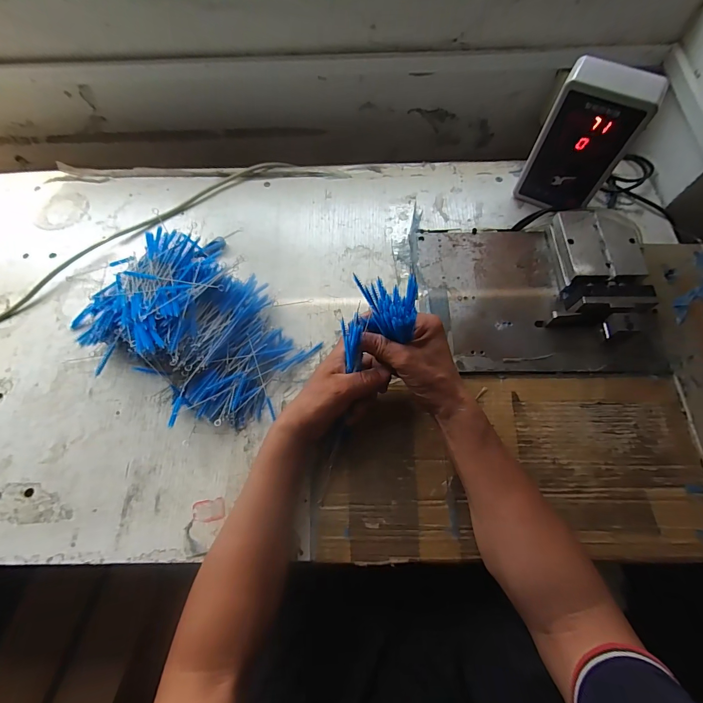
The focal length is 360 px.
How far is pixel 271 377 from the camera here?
47.3cm

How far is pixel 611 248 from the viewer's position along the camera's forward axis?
49.1 centimetres

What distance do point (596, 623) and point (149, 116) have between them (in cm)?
95.1

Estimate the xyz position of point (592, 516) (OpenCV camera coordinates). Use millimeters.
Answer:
(272, 186, 407)

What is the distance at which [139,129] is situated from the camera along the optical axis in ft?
2.24

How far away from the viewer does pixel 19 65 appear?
0.59 metres

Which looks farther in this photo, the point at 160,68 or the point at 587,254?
the point at 160,68

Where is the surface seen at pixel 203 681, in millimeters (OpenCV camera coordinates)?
(-122, 272, 297)

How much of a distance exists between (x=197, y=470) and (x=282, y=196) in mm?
446

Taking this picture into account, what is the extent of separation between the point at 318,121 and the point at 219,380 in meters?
0.53

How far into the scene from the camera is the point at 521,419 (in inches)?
17.71

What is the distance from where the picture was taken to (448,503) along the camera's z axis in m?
0.41

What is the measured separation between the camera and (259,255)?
559mm

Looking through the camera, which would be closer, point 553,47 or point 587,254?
point 587,254

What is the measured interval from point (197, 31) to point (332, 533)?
0.71m

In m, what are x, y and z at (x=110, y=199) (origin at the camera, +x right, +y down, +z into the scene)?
(-0.409, -0.258, 0.613)

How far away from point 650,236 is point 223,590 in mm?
759

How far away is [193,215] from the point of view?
59.3cm

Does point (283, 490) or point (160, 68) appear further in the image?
point (160, 68)

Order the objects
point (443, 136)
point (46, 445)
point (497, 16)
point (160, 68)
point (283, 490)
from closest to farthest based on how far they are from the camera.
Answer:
point (283, 490) < point (46, 445) < point (497, 16) < point (160, 68) < point (443, 136)

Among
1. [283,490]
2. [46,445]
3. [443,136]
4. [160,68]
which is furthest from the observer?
[443,136]

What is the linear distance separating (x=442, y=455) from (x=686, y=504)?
0.28 metres

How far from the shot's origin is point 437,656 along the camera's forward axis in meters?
0.43
